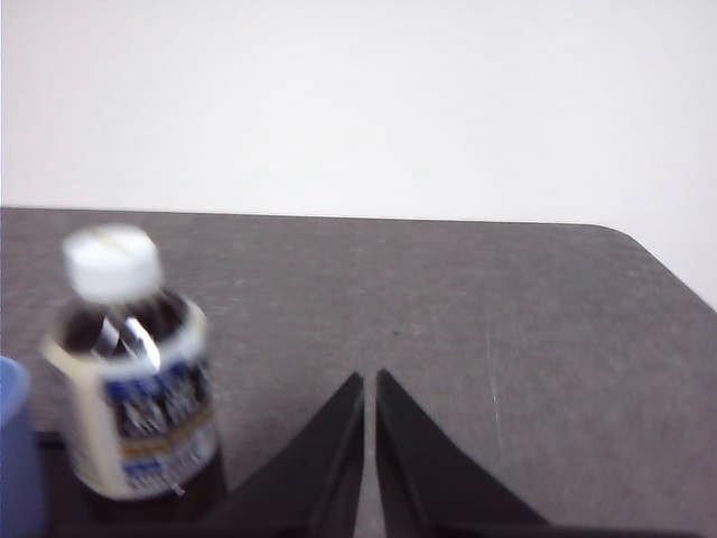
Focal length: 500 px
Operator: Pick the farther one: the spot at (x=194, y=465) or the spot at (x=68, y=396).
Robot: The spot at (x=194, y=465).
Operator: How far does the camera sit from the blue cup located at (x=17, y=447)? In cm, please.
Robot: About 25.2 cm.
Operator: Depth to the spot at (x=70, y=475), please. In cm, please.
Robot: About 33.4 cm.
